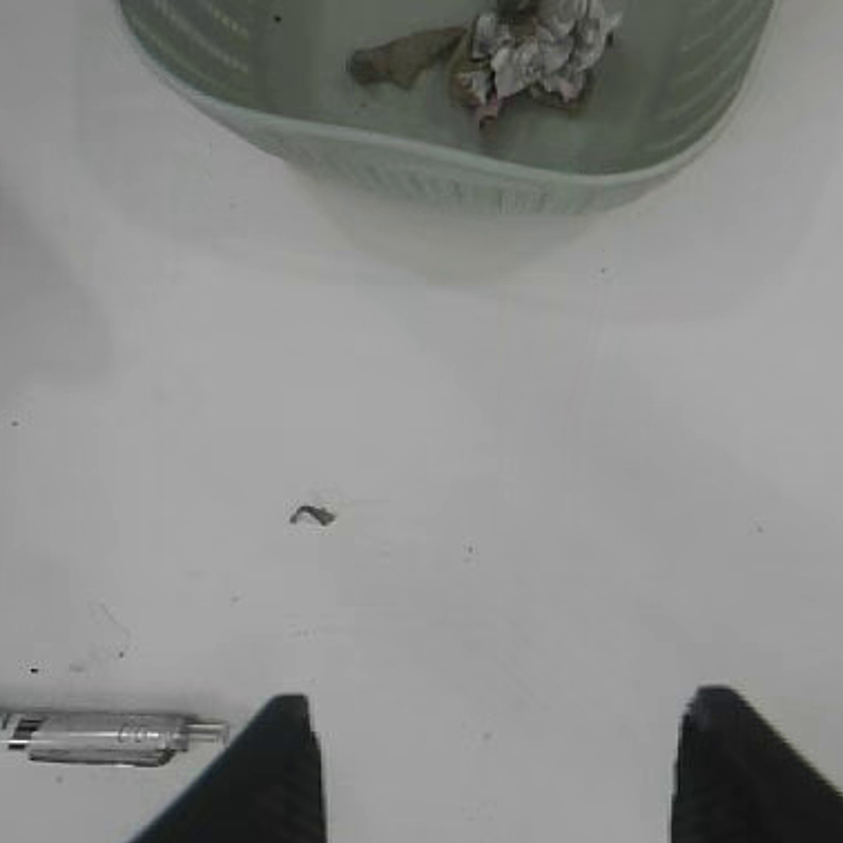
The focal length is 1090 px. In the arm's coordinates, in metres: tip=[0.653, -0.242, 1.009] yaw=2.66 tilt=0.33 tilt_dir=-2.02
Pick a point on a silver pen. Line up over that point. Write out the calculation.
Silver pen: pixel (83, 737)
Going straight down, the gripper lands at: (487, 505)
Error right in the picture ≈ -0.122 m
Error up in the picture ≈ -0.068 m
Picture right, in the arm's axes = (cos(yaw), sin(yaw)) = (cos(2.66), sin(2.66)) = (-0.886, 0.463)
Picture up, in the arm's axes = (-sin(yaw), cos(yaw)) = (-0.463, -0.886)
Move = error right × picture right + error up × picture up = -0.122 × (-0.886, 0.463) + (-0.068) × (-0.463, -0.886) = (0.140, 0.004) m
Target = tip + move = (0.653, -0.242) + (0.140, 0.004) = (0.793, -0.238) m
Distance to move = √(0.140² + 0.004²) = 0.140 m
Lined up to begin with (within 0.02 m)? 0.140 ≥ 0.02, so no
